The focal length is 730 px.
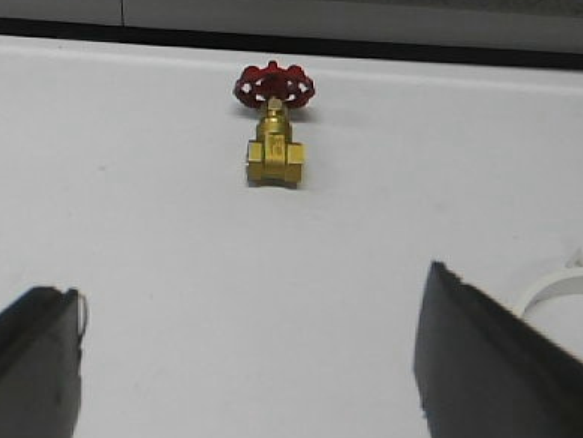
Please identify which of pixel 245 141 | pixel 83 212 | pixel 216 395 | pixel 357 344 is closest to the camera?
pixel 216 395

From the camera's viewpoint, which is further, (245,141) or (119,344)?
(245,141)

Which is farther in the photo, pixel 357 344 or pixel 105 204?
pixel 105 204

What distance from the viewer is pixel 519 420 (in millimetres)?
91

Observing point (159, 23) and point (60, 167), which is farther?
point (159, 23)

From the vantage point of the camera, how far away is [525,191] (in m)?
0.479

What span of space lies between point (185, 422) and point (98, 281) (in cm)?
9.2

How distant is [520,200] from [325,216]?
0.127m

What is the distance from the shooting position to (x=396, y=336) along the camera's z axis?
407 millimetres

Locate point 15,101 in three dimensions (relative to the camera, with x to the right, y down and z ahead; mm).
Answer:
(-181, -77, 470)

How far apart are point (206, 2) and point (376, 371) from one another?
26.8 centimetres

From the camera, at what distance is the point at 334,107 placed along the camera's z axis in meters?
0.504

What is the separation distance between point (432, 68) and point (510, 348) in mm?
467

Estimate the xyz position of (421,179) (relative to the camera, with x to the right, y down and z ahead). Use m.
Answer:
(0.083, -0.026, 0.475)

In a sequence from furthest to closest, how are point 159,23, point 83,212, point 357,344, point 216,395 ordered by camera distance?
point 159,23
point 83,212
point 357,344
point 216,395

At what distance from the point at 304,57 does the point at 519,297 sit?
0.230 meters

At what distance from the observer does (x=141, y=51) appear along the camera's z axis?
51.1cm

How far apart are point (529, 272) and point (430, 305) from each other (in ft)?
1.118

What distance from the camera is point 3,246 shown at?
40.7 cm

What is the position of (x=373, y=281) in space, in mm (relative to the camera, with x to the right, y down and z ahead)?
(47, 35, 426)

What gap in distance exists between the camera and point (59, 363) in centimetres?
10.7

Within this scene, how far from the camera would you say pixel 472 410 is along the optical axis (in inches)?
4.12

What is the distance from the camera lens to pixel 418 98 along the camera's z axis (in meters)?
0.519
